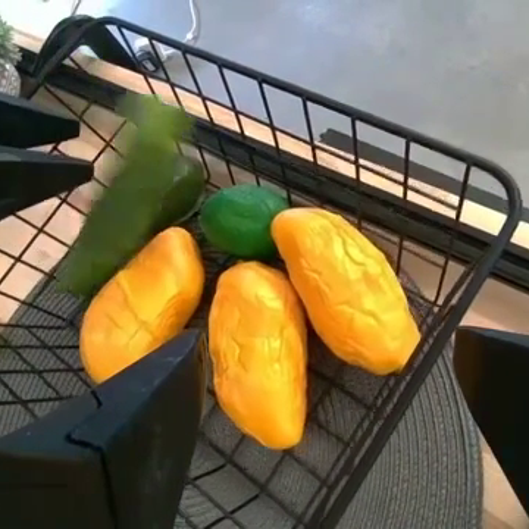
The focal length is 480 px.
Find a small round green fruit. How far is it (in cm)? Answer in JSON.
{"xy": [243, 218], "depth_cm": 31.0}
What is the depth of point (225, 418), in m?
0.32
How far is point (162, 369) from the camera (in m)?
0.08
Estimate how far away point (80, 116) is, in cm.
44.1
